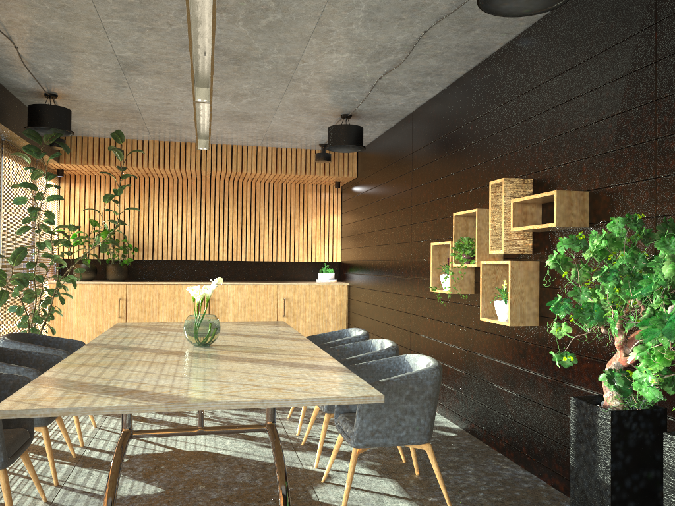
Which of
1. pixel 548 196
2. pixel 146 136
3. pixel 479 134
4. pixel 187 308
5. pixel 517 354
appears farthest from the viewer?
pixel 187 308

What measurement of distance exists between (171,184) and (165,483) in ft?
22.6

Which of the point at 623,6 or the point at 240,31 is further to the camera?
the point at 240,31

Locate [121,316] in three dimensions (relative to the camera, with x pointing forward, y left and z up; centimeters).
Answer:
(946, 349, -103)

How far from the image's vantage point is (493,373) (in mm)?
5105

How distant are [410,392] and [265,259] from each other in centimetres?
707

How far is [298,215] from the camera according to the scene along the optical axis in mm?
10734

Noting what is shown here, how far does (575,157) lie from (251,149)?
6289 mm

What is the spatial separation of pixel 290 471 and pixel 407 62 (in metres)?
3.74

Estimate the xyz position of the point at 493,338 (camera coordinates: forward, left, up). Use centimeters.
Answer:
(512, -136, -75)

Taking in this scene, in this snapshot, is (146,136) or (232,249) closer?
(146,136)

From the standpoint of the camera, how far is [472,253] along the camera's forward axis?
5.06 m

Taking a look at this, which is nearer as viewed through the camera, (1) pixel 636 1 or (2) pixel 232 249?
(1) pixel 636 1

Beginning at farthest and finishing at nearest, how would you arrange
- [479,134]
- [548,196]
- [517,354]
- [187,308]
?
[187,308] > [479,134] > [517,354] > [548,196]

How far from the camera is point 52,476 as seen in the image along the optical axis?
13.6 feet

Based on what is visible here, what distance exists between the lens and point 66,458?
15.5ft

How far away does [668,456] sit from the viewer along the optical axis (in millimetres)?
2482

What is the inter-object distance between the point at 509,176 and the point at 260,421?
337 centimetres

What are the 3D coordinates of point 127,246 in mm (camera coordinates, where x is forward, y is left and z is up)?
(9845, 3536, 105)

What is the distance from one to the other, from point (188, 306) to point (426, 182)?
490 cm

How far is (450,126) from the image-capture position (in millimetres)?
6089

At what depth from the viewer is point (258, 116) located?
24.8 ft

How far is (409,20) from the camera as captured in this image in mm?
4548
